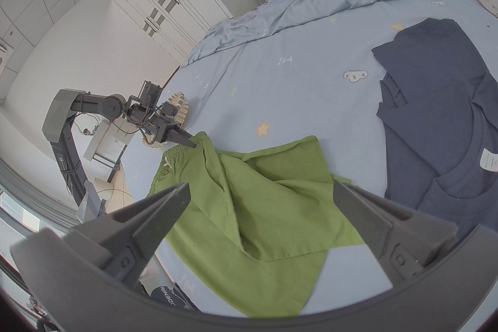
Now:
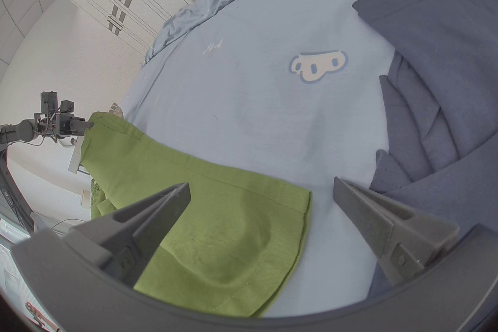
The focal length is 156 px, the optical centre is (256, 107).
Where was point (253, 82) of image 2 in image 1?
[325, 81]
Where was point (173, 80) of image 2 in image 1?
[250, 78]
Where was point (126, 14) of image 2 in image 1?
[165, 18]
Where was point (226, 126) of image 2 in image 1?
[314, 100]
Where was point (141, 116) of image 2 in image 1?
[213, 103]
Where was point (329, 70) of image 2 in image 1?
[360, 77]
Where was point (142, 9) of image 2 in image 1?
[183, 16]
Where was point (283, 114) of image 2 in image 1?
[343, 93]
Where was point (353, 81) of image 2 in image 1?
[370, 82]
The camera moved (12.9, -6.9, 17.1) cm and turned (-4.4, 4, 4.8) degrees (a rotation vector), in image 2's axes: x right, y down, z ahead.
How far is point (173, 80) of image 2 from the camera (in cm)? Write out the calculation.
Same point in image 1: (250, 78)
Lens distortion: too large to triangulate
Depth ≈ 33.9 cm
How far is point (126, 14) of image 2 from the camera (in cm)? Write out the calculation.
Same point in image 1: (165, 18)
Lens distortion: too large to triangulate
Depth ≈ 123.3 cm
